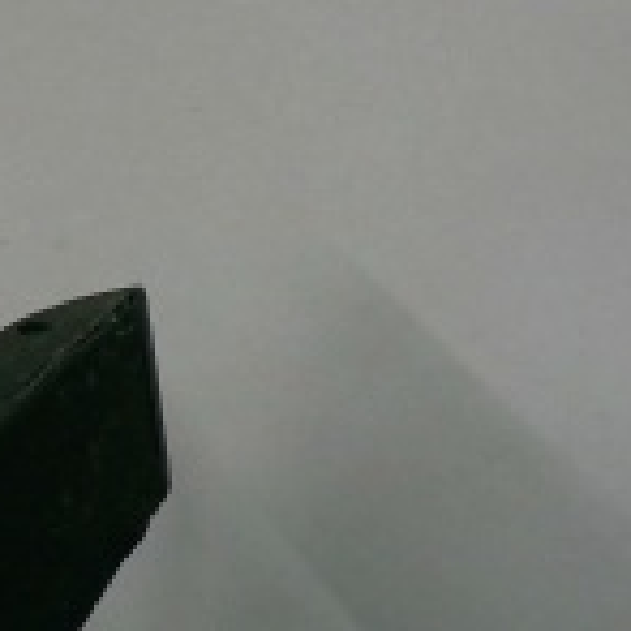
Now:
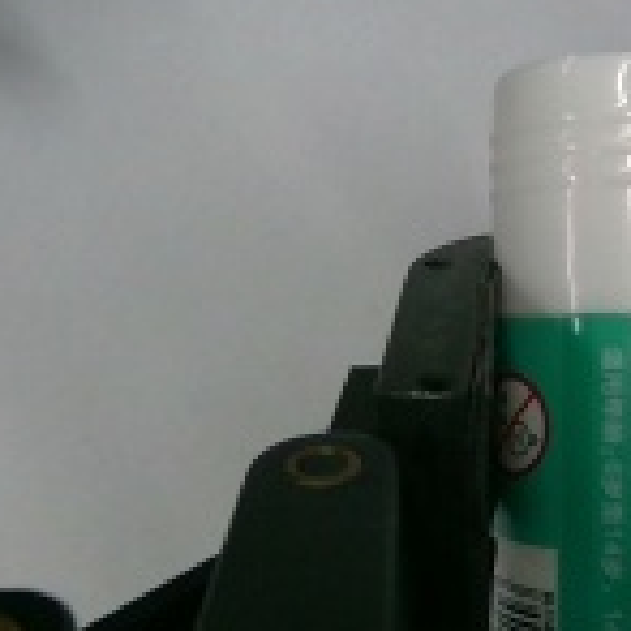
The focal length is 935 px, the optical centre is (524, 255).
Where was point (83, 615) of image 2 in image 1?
out of view
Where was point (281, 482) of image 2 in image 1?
on the gripper
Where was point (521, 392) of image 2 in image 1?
out of view
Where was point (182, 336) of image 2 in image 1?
out of view
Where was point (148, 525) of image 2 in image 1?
out of view
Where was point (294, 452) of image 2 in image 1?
on the gripper
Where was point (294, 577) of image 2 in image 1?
on the gripper
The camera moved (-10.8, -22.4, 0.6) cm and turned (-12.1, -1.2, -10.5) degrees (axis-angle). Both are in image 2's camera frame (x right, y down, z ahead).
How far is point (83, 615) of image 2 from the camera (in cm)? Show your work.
Same point in image 1: out of view, so can't triangulate
Depth by eye ≈ 16.2 cm
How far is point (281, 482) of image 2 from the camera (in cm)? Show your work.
Same point in image 1: it moves with the camera, so can't triangulate
Depth by eye ≈ 6.8 cm
